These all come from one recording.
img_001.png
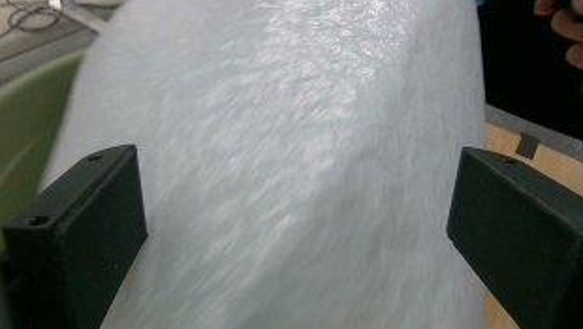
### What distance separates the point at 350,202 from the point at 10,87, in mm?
approx. 178 mm

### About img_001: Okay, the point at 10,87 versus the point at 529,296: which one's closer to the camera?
the point at 529,296

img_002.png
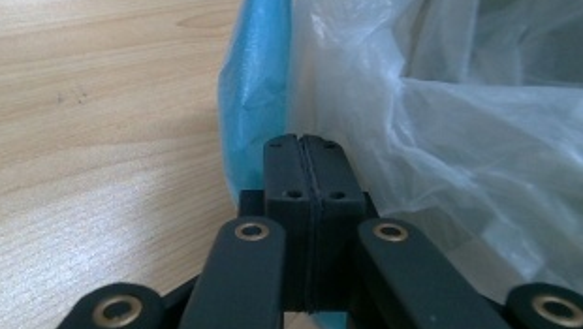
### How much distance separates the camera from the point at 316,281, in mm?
approx. 90 mm

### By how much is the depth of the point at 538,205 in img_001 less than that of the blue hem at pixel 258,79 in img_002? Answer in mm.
53 mm

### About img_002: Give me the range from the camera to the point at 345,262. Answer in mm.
approx. 90 mm

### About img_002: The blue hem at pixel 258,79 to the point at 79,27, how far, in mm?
approx. 132 mm

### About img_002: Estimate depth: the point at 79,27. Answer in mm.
approx. 210 mm

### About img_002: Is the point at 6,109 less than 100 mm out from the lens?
no

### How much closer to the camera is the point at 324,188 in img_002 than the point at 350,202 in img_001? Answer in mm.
39 mm

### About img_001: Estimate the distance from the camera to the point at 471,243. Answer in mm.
approx. 102 mm

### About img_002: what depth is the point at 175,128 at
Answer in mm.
approx. 206 mm

